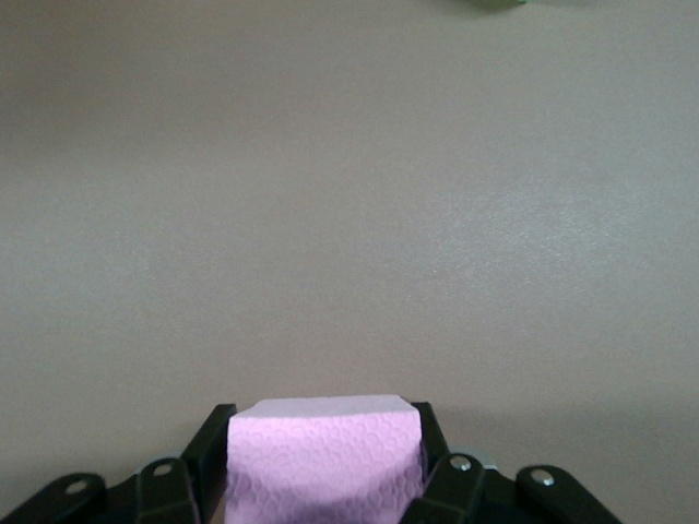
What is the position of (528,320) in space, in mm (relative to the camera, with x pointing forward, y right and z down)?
(195, 82, 26)

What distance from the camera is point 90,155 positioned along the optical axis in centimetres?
21.2

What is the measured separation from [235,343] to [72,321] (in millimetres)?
77

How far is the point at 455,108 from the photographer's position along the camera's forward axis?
21.7cm

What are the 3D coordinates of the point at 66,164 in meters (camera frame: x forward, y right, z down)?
(0.211, -0.144, -0.050)

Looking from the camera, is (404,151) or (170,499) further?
(404,151)

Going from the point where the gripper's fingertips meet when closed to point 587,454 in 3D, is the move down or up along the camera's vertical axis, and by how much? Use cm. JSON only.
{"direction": "down", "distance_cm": 2.4}

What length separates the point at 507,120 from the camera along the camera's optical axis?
0.708 ft

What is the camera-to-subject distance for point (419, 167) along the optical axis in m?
0.211

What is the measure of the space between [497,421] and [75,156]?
0.240 meters

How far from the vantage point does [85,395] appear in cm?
18.8

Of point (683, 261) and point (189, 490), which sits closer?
point (189, 490)

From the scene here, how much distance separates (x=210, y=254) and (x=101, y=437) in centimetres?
9.3

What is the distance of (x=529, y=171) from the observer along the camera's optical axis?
21.0 centimetres

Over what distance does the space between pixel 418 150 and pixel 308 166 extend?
56mm

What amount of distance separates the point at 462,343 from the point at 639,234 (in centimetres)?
10.3

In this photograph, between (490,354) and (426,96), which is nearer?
(490,354)

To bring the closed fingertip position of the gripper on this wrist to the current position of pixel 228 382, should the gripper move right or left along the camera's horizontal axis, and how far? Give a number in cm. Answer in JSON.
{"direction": "left", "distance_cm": 4.5}

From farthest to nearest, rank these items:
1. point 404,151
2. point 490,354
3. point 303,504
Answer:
1. point 404,151
2. point 490,354
3. point 303,504

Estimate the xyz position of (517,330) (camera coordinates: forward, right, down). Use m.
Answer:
(0.194, 0.076, 0.031)

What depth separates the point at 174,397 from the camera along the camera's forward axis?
0.188 metres

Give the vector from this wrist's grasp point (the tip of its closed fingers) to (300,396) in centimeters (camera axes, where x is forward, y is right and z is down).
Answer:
(2.4, -1.2, 0.0)

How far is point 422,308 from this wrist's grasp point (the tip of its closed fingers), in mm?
67

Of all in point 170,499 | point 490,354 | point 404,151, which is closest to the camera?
point 170,499

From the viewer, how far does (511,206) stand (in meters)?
0.206

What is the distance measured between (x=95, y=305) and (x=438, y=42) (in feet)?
0.717

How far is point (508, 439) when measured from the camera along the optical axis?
0.185 meters
